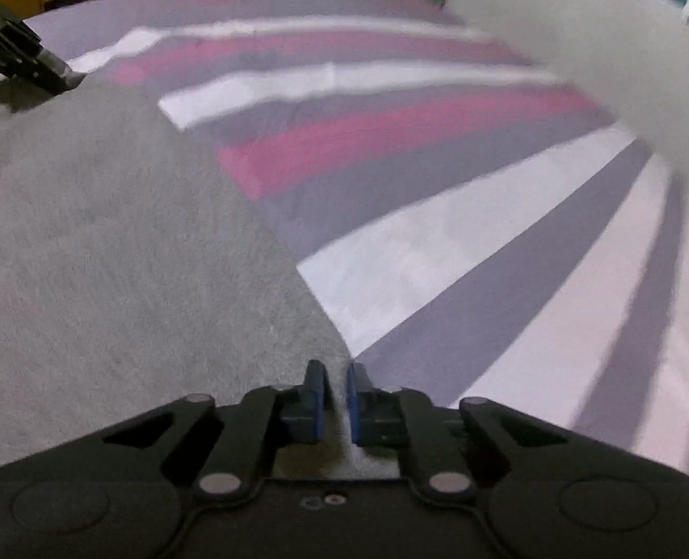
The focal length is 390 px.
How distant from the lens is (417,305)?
22.5 cm

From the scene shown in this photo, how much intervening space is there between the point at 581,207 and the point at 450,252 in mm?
240

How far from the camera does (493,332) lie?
0.753 ft

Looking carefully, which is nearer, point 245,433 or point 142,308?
point 245,433

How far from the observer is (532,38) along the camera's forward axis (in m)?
1.19

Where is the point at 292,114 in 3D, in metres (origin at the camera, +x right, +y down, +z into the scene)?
(-0.045, -0.147, 0.320)

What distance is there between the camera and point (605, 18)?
94.6 centimetres

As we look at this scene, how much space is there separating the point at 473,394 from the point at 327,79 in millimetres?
355

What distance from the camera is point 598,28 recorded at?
0.99 metres

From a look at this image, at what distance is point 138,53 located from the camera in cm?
34.0

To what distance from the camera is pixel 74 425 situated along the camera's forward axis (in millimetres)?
111

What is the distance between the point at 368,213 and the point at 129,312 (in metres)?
0.17

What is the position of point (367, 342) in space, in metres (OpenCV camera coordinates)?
(0.012, 0.032, 0.198)

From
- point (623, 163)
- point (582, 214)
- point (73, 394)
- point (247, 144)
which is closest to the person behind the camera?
point (73, 394)

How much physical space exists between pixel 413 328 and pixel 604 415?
0.514ft

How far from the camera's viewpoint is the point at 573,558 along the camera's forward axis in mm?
34

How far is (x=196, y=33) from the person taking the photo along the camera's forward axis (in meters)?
0.41

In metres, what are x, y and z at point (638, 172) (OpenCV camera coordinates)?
(0.596, -0.218, 0.597)

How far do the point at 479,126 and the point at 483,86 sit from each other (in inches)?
7.36

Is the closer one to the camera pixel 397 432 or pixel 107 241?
pixel 397 432

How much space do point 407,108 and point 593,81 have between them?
4.174ft

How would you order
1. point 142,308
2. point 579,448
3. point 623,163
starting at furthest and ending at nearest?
point 623,163, point 142,308, point 579,448
